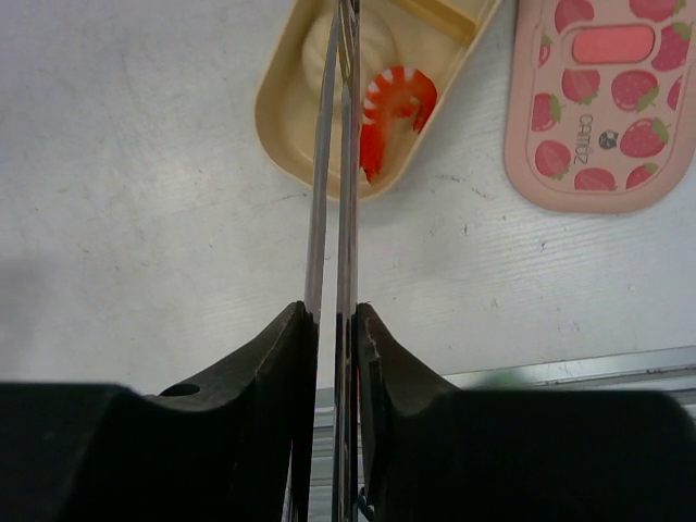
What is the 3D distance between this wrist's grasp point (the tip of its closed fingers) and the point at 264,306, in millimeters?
202

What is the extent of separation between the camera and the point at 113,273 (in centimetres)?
36.9

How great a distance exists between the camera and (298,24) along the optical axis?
250 mm

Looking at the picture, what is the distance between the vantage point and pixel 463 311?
0.305 m

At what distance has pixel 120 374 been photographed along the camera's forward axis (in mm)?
399

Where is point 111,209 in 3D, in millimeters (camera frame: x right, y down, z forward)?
(-197, -48, 352)

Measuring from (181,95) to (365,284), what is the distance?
0.195 metres

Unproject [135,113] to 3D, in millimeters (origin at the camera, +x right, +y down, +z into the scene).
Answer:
(-163, -118, 324)

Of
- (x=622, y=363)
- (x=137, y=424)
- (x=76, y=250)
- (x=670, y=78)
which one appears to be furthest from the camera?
(x=76, y=250)

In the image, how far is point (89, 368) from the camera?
0.406 meters

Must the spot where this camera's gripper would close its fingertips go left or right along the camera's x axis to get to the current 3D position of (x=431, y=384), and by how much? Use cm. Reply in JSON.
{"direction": "right", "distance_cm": 2.2}

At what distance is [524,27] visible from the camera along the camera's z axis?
24.3cm

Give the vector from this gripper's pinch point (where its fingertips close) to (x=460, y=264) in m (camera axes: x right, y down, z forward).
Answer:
(0.084, -0.018, 0.147)

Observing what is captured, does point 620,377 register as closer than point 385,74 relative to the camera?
No

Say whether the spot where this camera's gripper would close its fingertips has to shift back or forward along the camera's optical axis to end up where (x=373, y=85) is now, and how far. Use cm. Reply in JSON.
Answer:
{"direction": "forward", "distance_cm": 9.2}

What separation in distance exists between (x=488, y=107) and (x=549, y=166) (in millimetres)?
53

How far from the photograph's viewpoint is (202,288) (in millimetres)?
351

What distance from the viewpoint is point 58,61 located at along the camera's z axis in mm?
328

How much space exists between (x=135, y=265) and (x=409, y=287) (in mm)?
232

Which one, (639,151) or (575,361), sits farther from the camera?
(575,361)

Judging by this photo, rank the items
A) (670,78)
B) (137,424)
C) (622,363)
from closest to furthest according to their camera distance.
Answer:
1. (137,424)
2. (670,78)
3. (622,363)

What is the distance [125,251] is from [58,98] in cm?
13.1

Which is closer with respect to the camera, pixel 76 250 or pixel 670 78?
pixel 670 78

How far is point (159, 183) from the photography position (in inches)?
13.19

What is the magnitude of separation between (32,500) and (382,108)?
0.816 ft

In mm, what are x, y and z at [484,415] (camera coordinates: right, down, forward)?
(11, 12, 33)

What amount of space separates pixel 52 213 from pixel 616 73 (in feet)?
1.421
